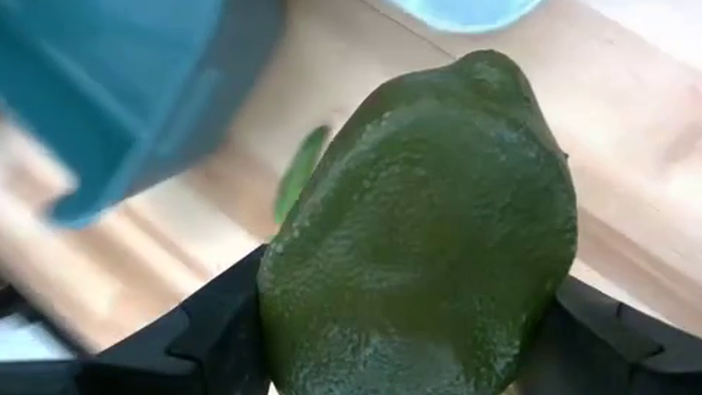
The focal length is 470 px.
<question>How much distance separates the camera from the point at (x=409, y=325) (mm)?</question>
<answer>Roughly 79 millimeters</answer>
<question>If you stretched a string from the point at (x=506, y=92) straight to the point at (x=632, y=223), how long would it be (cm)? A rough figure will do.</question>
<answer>Roughly 15 centimeters</answer>
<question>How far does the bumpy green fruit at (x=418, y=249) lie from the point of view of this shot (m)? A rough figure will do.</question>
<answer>Roughly 0.08 meters</answer>
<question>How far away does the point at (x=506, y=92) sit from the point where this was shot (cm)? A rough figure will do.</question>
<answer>Roughly 9 centimeters</answer>
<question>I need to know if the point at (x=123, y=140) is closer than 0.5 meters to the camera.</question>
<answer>Yep</answer>
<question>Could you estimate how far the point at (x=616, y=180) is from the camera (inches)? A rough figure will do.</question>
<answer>Roughly 8 inches</answer>
